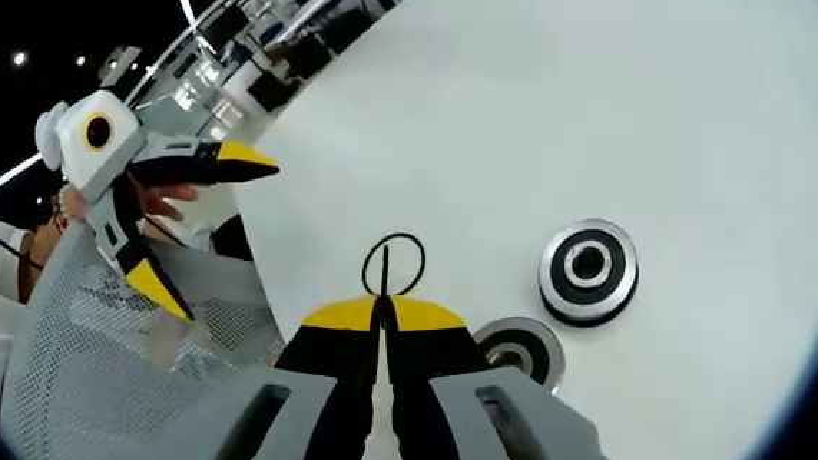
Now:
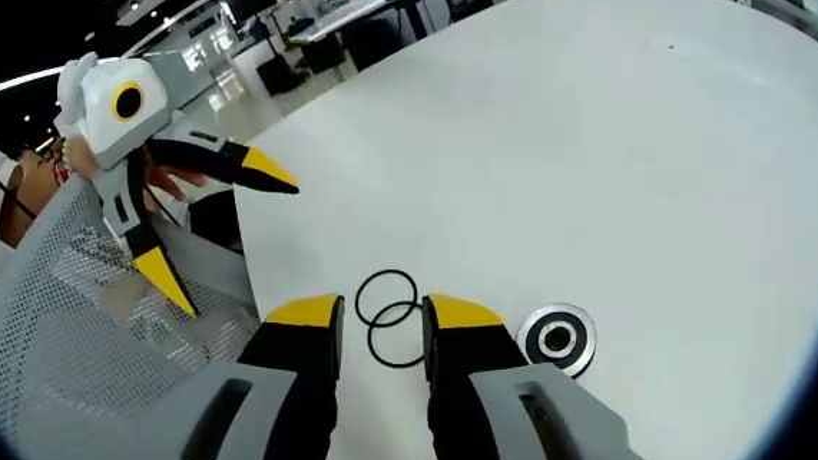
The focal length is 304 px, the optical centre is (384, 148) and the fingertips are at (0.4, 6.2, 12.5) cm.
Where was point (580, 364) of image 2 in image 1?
[622, 291]
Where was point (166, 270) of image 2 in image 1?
[156, 279]
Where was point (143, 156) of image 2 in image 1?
[132, 185]
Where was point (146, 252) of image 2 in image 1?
[135, 267]
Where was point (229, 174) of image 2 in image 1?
[211, 174]
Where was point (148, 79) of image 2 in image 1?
[111, 105]
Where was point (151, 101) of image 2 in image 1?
[120, 125]
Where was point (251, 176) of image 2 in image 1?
[230, 169]
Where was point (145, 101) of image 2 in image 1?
[114, 126]
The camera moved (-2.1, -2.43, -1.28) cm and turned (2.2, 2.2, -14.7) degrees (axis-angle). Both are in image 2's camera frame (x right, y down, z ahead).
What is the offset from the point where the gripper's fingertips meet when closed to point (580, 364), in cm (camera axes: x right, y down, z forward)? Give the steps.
Same point in image 1: (622, 291)
Lens distortion: too large to triangulate
Estimated depth ≈ 9.0 cm
Right of the camera ≈ 9.0 cm
Down from the camera ≈ 9.9 cm
From the fingertips = (right, down, depth) - fingertips = (9.0, 9.9, 9.0) - (0.4, 6.2, 12.5) = (8.6, 3.7, -3.5) cm
Between the fingers? no
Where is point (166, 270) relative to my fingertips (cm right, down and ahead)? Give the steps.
Same point in image 1: (156, 279)
Lens distortion: too large to triangulate
Estimated depth ≈ 13.5 cm
Right of the camera ≈ -12.9 cm
Down from the camera ≈ 7.2 cm
From the fingertips = (right, down, depth) - fingertips = (-12.9, 7.2, 13.5) - (0.4, 6.2, 12.5) = (-13.3, 1.0, 1.0) cm
Between the fingers? no
